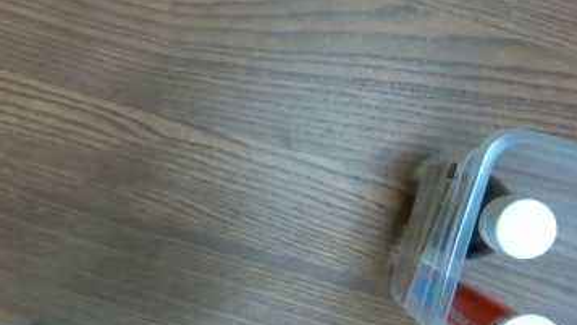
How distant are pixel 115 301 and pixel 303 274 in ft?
0.436

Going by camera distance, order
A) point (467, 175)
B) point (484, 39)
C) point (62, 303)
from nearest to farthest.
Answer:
point (467, 175)
point (62, 303)
point (484, 39)

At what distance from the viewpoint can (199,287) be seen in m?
0.360

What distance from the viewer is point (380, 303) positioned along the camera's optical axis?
0.380 metres

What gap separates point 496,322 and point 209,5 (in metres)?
0.259

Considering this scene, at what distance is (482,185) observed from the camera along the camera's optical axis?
0.287 metres

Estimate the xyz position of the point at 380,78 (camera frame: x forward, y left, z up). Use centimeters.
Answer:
(37.8, -6.2, 5.8)

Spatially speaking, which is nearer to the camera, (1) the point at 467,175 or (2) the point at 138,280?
(1) the point at 467,175

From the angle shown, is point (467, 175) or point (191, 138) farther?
point (191, 138)

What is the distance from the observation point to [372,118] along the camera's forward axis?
378 millimetres

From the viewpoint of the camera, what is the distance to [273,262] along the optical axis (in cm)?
36.8

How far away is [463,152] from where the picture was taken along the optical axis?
1.271ft

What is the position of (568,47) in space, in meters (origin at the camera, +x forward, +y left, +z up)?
(0.399, -0.195, 0.080)

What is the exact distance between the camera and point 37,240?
0.343 m

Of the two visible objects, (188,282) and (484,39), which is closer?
(188,282)

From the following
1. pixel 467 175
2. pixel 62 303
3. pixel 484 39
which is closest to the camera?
pixel 467 175

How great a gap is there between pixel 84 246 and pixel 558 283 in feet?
1.112

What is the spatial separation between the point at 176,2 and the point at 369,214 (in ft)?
0.650

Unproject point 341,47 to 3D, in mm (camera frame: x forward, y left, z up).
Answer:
(374, -35, 79)

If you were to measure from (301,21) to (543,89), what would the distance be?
0.587ft

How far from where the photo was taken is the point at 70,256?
0.346 m

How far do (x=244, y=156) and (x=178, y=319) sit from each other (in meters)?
0.123

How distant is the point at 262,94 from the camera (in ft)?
1.201
